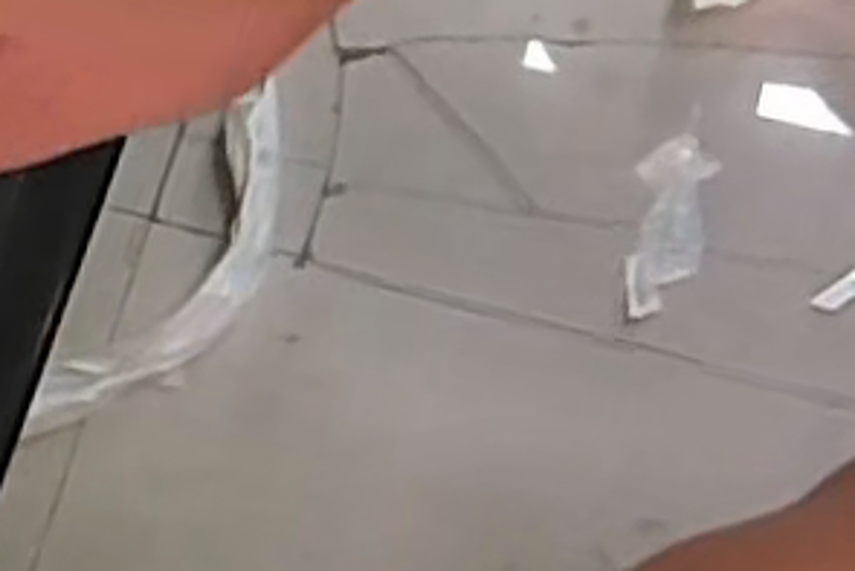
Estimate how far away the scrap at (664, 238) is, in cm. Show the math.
Opposite edges: (682, 133), (658, 313)
Real size ≈ 8.3 cm
Apparent size = sqrt((682 - 658)^2 + (313 - 133)^2) = 182 px
Focal length ≈ 1660 px
Depth = focal length * real size / apparent size = 1660 * 8.3 / 182 = 75.7 cm
